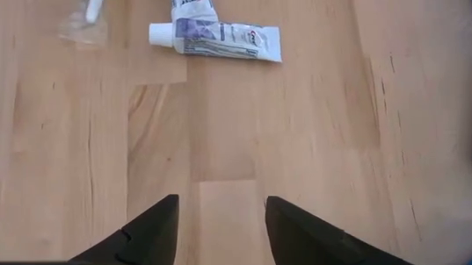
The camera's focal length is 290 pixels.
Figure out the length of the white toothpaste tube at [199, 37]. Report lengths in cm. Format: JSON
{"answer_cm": 9.9}
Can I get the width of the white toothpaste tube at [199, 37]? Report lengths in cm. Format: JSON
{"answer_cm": 2.4}
